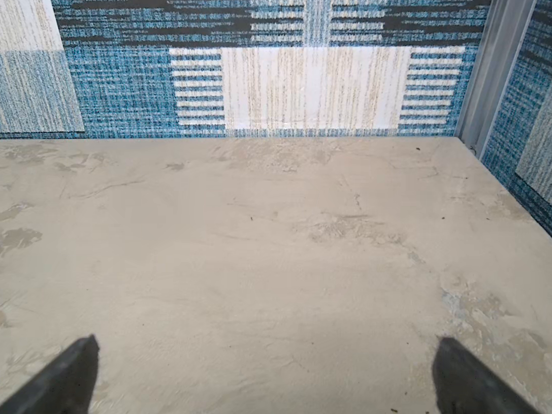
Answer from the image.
What is the depth value of the surface at (515, 19) in mm?
About 399 millimetres.
If I'm looking through this camera, how far away is the surface at (544, 278) in mm?
I'd say 290 millimetres.
Is the surface at (204, 401) farther from the camera than the surface at (424, 232), or is it the other way around?
That would be the surface at (424, 232).
Give the 3D distance separating the surface at (204, 401) and the surface at (424, 232). [mm]
Best guess: 229 millimetres.
Depth check: which is nearer the camera, the surface at (256, 405) or the surface at (219, 274)?
Going with the surface at (256, 405).
What distance is the surface at (411, 283) from the camera at in mm?
It's roughly 283 millimetres from the lens.
Measure the straight-line distance from the surface at (411, 283) to the surface at (256, 405). [mm]
Roughly 147 millimetres.
